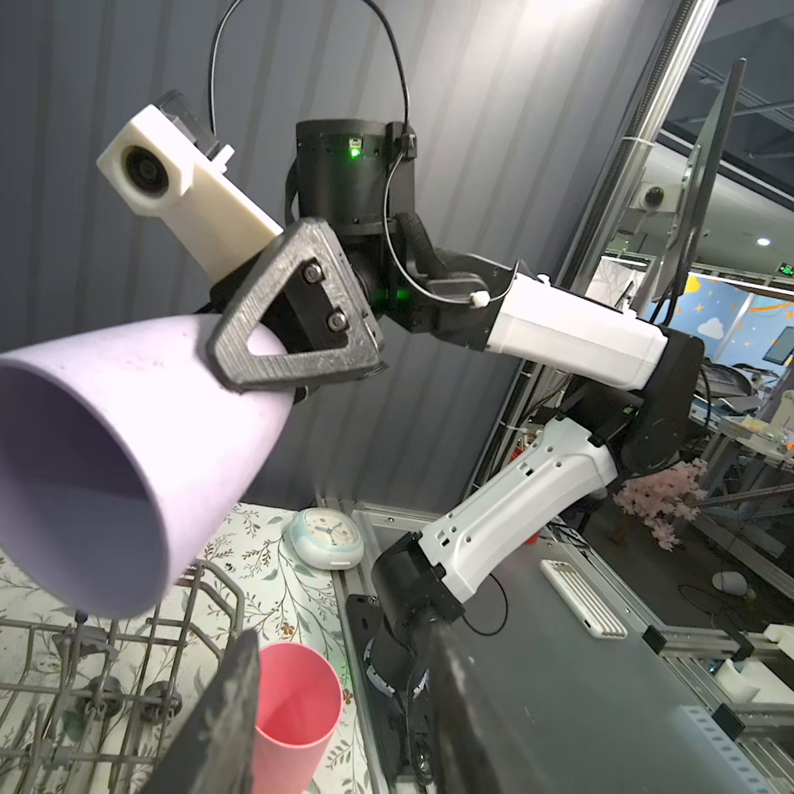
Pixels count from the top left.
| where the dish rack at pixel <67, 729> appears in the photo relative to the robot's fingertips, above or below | Below. |
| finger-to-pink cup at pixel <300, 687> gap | 33.9cm. |
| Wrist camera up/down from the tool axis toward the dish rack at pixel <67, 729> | Down. |
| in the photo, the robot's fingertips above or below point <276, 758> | Above. |
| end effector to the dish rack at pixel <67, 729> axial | 14.8cm. |
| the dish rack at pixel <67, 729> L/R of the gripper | Left. |
